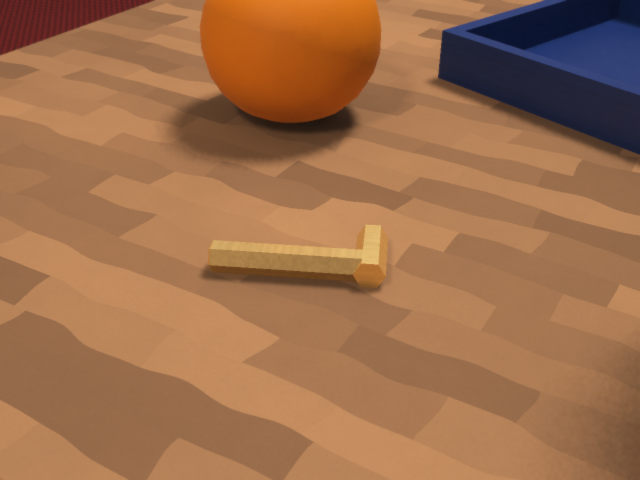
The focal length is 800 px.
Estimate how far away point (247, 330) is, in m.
0.20
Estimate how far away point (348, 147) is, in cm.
28.5
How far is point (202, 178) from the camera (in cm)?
26.4
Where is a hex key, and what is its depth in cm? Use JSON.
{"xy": [306, 259], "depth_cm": 21.2}
